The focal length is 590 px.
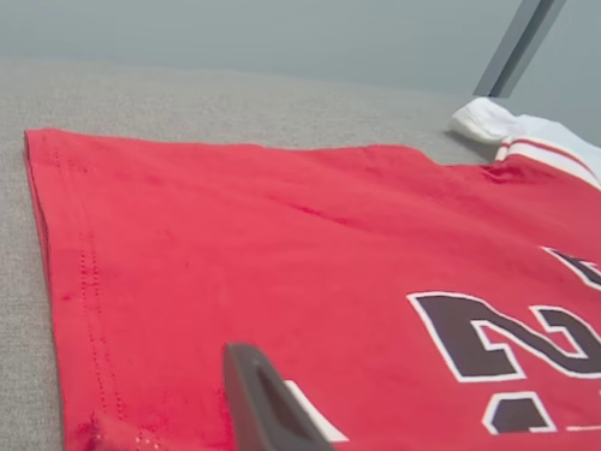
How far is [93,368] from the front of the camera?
0.171 meters

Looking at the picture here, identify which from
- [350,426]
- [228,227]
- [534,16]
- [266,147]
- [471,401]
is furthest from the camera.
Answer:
[534,16]

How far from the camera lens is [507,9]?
89.3 cm

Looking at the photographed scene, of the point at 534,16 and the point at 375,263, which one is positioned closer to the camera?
the point at 375,263

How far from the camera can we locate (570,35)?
95.1 centimetres

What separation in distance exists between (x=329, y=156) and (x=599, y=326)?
140mm

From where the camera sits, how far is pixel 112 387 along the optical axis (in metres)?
0.168

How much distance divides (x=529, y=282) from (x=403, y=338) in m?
0.085

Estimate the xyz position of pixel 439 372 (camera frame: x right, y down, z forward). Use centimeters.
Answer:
(4.8, 5.3, 22.8)

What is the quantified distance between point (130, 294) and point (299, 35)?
643mm

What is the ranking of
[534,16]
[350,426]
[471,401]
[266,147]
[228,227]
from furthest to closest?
1. [534,16]
2. [266,147]
3. [228,227]
4. [471,401]
5. [350,426]

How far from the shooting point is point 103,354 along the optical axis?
0.177m

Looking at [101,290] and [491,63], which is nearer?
[101,290]

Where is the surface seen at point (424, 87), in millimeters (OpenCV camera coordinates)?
(157, -182, 914)

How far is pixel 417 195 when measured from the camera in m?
0.330

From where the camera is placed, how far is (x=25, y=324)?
0.596 feet

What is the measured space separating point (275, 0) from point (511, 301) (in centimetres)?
57.1

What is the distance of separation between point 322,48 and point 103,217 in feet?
2.057

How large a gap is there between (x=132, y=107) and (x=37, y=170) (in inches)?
3.99

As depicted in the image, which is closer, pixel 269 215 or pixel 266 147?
pixel 269 215

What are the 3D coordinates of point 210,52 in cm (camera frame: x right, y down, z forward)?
(-10.9, -21.0, 75.4)

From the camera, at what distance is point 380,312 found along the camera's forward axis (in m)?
0.243

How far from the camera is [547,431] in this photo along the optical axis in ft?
0.729
